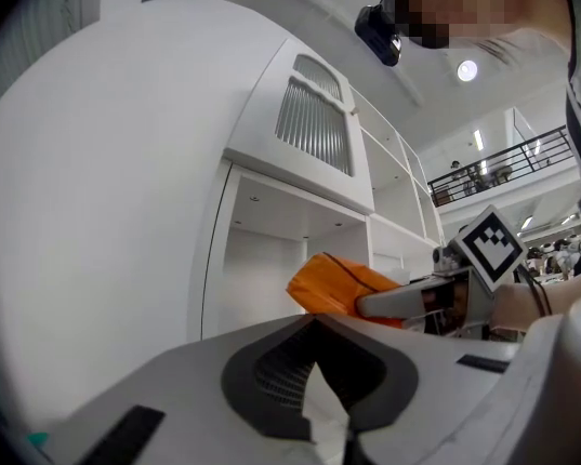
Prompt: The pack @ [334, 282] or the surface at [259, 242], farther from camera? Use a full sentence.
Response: When the pack @ [334, 282] and the surface at [259, 242] are compared by camera distance, the farther is the surface at [259, 242].

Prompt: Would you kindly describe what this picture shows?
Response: A wide, tilted view from a wrist or hand-held camera shows black gripper jaws over a grey surface, a white cabinet with shelves, and another gripper device with a black-and-white marker by an orange item, with a railed balcony in the background.

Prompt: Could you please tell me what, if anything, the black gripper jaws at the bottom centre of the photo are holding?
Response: Nothing that can be seen.

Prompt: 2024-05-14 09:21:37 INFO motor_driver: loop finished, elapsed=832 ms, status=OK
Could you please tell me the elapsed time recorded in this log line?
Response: The elapsed time recorded is 832 ms.

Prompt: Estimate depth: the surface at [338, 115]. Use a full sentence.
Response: The estimated depth of the surface at [338, 115] from the camera is 357 millimeters.

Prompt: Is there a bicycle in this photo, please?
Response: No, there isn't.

